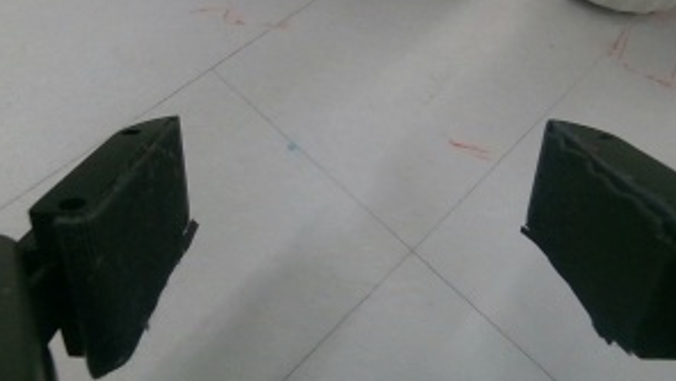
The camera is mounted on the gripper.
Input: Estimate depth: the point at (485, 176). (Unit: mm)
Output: 159
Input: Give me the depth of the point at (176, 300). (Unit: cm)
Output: 13.3
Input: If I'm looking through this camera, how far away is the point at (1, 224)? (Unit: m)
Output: 0.139
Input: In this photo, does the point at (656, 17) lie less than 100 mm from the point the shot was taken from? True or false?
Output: false
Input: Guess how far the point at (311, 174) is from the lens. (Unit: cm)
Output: 15.5
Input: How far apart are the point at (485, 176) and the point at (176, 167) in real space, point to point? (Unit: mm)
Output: 98
